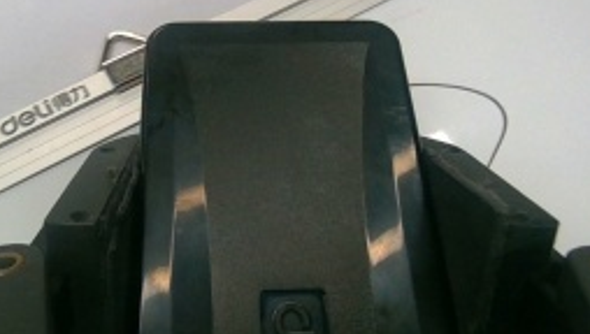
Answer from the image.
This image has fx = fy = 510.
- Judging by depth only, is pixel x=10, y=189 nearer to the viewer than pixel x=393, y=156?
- No
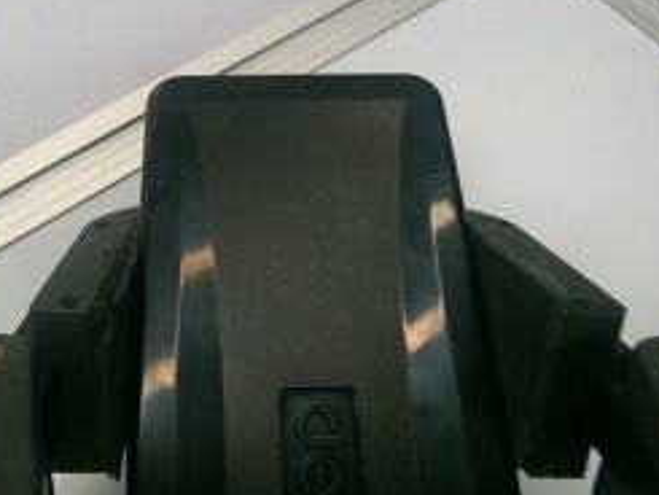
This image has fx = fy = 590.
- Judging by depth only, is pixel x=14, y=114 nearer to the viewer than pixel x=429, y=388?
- No
